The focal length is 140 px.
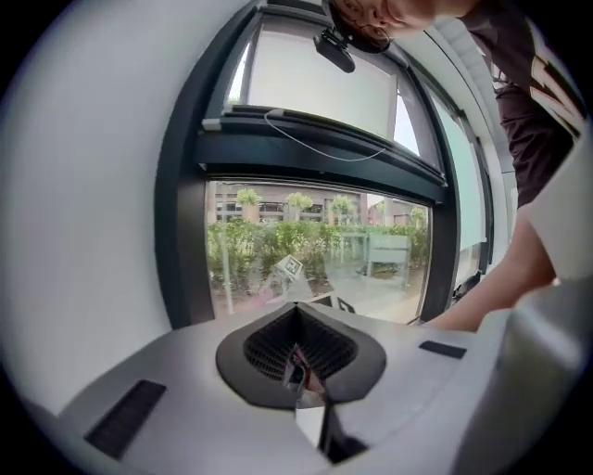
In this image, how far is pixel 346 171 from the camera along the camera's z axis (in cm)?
27.6

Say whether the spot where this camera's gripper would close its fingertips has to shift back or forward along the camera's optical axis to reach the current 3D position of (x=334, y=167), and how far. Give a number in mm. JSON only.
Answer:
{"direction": "forward", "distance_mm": 158}

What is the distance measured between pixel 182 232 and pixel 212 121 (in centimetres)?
20.3

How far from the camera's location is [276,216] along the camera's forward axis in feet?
1.137

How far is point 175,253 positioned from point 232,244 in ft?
0.509

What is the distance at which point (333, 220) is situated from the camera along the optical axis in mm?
384

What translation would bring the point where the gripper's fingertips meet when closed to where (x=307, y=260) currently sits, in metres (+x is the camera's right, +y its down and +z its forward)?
(0.024, 0.015, 0.271)

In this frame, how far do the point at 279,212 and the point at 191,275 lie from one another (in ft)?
0.773

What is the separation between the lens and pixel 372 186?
33.1cm

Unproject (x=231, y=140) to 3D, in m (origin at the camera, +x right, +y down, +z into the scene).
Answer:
(-0.115, -0.169, 0.210)

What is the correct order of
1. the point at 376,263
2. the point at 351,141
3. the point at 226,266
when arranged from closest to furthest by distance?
the point at 351,141 → the point at 226,266 → the point at 376,263

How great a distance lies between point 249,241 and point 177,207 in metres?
0.186

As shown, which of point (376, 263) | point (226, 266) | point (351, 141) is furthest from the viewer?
point (376, 263)

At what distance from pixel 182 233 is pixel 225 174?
0.494 ft

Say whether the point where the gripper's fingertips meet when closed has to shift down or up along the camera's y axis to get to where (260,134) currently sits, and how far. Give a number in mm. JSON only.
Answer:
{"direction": "up", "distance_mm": 236}

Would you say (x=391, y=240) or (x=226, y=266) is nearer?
(x=226, y=266)

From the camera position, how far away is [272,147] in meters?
0.231

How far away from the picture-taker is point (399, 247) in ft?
1.516

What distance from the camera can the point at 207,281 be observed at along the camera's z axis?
0.278m

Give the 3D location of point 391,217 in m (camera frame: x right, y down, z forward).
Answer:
(0.335, -0.062, 0.434)

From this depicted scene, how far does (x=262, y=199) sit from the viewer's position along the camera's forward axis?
0.329 metres

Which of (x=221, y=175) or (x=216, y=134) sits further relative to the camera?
(x=221, y=175)

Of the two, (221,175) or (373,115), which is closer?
(221,175)

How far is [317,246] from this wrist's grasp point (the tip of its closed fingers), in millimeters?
280

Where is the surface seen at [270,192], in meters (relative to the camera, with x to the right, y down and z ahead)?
(-0.062, -0.104, 0.329)

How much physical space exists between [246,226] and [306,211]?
15.7cm

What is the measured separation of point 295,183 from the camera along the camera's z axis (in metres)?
0.321
